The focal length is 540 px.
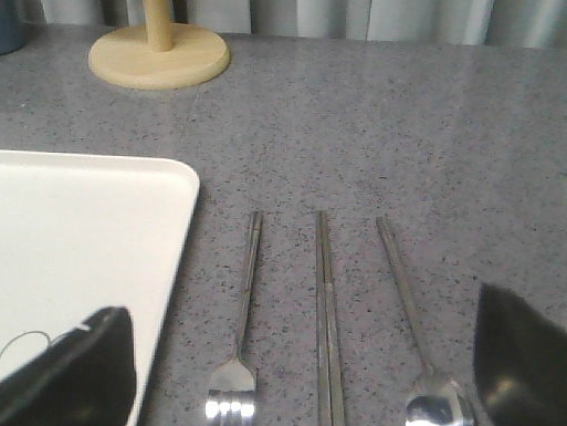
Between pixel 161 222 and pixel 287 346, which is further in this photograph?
pixel 161 222

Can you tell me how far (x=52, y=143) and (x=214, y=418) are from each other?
298 millimetres

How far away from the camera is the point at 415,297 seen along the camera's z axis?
0.35 m

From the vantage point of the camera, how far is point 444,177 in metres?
0.45

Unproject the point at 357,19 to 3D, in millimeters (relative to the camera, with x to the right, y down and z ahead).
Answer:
(90, -235, 653)

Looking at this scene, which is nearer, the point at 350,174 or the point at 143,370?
the point at 143,370

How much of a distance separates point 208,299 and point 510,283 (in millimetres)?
198

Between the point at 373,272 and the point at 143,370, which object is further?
the point at 373,272

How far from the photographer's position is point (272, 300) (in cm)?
34.7

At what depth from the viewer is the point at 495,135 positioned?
0.50 m

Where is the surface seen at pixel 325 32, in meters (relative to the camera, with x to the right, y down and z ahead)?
(0.052, -0.221, 0.660)

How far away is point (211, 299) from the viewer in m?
0.35

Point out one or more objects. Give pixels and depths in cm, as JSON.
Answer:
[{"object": "spoon", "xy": [419, 339], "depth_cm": 32.2}, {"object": "fork", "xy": [237, 350], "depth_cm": 30.4}]

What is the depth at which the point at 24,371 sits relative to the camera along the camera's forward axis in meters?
0.09

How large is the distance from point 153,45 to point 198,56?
5.1 centimetres

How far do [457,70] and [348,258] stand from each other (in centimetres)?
33.1

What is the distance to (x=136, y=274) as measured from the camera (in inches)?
14.09

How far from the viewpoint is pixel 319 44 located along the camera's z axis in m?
0.65
